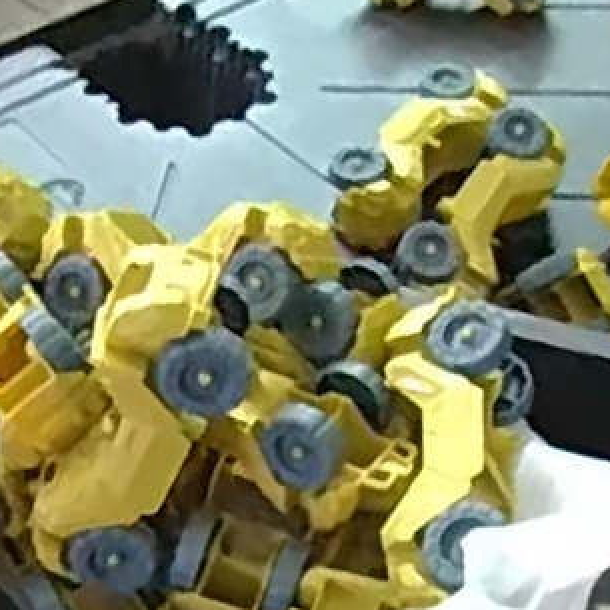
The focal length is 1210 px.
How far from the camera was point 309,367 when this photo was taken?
1.913 feet

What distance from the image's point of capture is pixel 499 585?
487 millimetres

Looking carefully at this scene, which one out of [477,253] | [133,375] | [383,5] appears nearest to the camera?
[133,375]

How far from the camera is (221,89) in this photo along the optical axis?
979mm

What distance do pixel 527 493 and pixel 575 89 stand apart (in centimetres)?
43.5

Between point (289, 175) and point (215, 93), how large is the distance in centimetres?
15.4

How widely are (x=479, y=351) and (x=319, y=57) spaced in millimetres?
452

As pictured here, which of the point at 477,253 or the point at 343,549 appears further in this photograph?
the point at 477,253

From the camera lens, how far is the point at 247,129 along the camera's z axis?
0.893 metres

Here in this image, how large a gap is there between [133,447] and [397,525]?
0.382 feet

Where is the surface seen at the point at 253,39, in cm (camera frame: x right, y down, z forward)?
(-4.1, -21.3, 98.1)

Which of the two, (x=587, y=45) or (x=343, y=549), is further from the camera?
(x=587, y=45)

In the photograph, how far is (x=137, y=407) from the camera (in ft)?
1.665

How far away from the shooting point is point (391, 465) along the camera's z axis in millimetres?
551

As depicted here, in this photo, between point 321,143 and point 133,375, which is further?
point 321,143

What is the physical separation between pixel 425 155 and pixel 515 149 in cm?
6.3

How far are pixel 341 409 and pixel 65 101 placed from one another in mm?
451

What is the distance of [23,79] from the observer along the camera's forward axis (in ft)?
3.074

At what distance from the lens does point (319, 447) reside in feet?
1.740

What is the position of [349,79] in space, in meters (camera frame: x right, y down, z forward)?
(0.034, -0.171, 0.921)

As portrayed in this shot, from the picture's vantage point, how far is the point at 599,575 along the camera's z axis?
1.668 ft

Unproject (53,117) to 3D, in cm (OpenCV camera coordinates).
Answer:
(-18.4, -13.8, 90.8)

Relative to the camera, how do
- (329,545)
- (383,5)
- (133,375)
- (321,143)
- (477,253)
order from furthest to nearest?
(383,5)
(321,143)
(477,253)
(329,545)
(133,375)
